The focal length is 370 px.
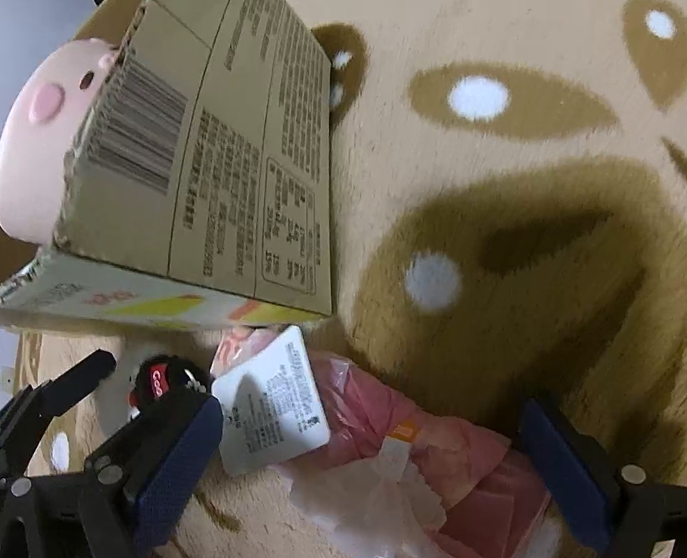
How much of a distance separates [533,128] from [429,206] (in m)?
0.06

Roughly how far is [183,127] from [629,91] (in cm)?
17.1

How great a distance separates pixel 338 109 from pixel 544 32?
0.12 metres

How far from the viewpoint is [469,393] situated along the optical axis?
115mm

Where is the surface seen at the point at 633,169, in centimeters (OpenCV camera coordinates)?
(10.8, -4.3, 10.2)

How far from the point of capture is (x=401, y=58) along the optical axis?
0.541ft

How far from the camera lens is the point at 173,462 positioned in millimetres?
75

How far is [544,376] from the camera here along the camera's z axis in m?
0.10

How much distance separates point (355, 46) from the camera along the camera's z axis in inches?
7.18

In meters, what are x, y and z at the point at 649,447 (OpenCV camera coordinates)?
(0.101, 0.056, 0.080)

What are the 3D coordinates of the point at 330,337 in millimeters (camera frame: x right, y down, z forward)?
(-5, 23, 144)

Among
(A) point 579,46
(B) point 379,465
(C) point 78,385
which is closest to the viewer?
(B) point 379,465

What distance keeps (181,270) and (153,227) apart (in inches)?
0.48

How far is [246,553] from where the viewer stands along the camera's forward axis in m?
0.14

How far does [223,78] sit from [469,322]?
0.373 ft

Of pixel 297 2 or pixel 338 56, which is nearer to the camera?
pixel 338 56

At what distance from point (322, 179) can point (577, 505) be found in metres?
0.15

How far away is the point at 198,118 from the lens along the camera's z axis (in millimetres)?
86

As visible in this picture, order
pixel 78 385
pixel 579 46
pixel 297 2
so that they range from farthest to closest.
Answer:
pixel 297 2, pixel 78 385, pixel 579 46

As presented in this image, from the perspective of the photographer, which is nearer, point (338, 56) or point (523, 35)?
point (523, 35)

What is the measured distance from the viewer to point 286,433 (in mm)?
111

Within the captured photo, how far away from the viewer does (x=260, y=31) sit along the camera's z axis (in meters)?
0.12

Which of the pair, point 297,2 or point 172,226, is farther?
point 297,2
